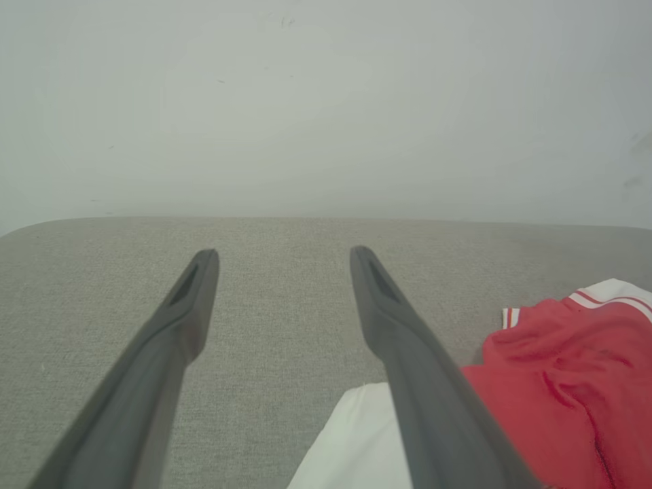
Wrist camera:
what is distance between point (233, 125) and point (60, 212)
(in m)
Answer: Estimated: 0.411 metres.
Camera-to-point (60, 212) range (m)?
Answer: Roughly 0.622 metres.
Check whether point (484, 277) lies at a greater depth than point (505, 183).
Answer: no
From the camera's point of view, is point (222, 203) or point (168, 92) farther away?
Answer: That's point (222, 203).
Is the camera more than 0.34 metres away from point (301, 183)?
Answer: yes
